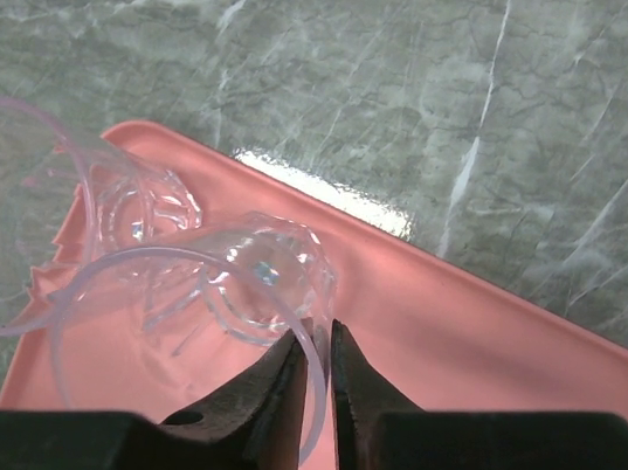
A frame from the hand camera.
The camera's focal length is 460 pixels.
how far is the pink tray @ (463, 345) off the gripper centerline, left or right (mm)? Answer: right: 65
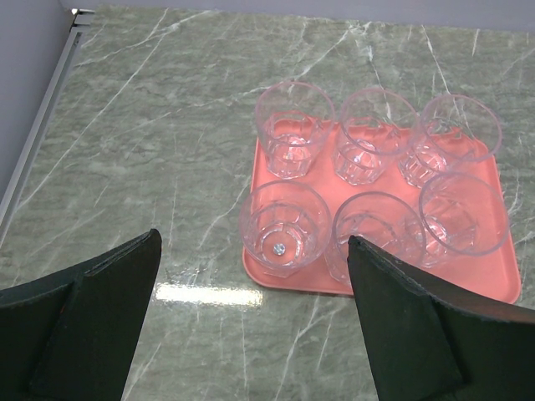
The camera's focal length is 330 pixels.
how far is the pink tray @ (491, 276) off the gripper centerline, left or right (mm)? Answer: right: 259
